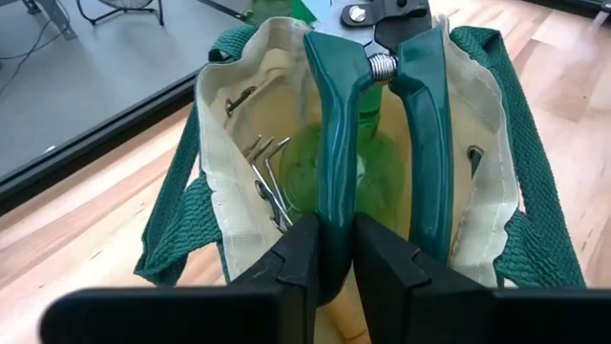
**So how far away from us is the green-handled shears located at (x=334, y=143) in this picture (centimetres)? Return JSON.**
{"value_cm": 10.0}

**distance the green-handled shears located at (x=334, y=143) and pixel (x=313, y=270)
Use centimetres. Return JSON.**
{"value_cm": 4.1}

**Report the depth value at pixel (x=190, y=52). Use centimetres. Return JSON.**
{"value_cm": 197.2}

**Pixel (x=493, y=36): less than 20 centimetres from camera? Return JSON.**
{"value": true}

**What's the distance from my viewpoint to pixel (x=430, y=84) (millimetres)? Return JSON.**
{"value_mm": 105}

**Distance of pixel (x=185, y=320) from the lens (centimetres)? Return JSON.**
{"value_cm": 3.6}

